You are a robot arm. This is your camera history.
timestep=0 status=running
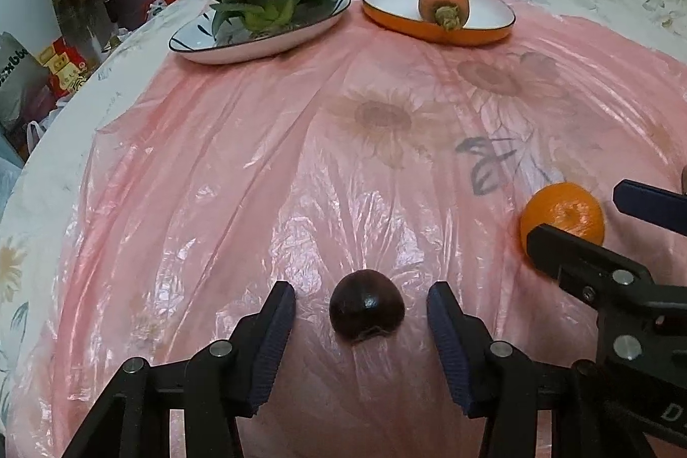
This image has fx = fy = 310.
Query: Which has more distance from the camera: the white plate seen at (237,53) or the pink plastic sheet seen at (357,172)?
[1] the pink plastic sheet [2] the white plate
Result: [2]
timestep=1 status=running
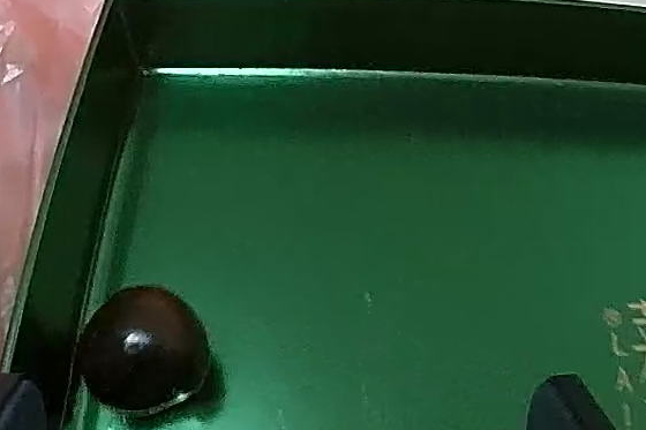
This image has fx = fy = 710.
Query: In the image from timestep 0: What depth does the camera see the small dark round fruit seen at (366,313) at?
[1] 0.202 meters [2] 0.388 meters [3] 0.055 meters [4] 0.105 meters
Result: [4]
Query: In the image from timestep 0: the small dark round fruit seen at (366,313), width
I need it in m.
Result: 0.027 meters
